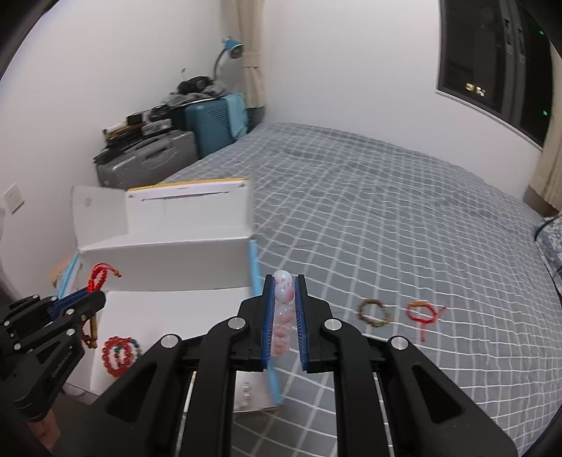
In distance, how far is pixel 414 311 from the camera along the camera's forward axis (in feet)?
1.14

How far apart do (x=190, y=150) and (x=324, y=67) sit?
0.82 metres

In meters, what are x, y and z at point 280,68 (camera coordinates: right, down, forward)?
(-0.040, -0.928, 0.998)

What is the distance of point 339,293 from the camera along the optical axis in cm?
38.8

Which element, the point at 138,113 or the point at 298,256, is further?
the point at 138,113

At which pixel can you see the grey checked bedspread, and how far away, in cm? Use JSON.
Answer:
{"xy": [386, 229], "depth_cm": 57.4}

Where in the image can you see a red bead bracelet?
(119, 351)

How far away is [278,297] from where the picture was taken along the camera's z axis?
115 mm

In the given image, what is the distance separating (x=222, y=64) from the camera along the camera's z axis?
103.2 centimetres

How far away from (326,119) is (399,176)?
53.7 cm

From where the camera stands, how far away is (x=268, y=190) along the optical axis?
0.69 metres

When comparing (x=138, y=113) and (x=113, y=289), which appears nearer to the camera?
(x=113, y=289)

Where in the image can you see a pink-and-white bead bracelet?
[282, 309]

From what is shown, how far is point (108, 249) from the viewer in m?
0.27

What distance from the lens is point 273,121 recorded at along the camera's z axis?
48.38 inches

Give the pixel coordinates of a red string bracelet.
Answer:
(423, 314)

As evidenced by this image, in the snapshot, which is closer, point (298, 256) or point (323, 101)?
point (298, 256)

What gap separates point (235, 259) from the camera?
0.34 m

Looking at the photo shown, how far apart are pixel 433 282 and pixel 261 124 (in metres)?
1.18

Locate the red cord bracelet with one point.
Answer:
(98, 277)

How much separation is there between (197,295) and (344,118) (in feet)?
3.62

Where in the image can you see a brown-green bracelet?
(374, 312)

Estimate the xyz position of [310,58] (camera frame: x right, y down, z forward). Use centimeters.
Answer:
(12.8, -92.8, 90.6)
